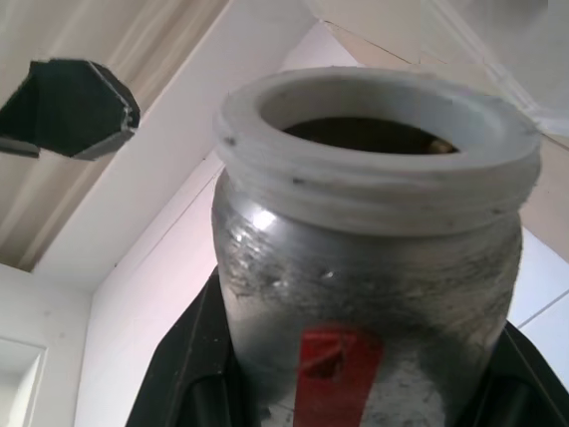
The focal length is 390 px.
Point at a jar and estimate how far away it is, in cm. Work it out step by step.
Location: (372, 300)
Edges: (217, 263), (515, 278)
Apparent size = sqrt((515 - 217)^2 + (278 - 263)^2) = 298 px
Physical size: about 4.4 cm
Distance = focal length * physical size / apparent size = 390 * 4.4 / 298 = 5.8 cm
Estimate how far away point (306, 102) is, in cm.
6.1
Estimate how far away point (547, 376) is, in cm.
6.2
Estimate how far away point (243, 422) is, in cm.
6.7
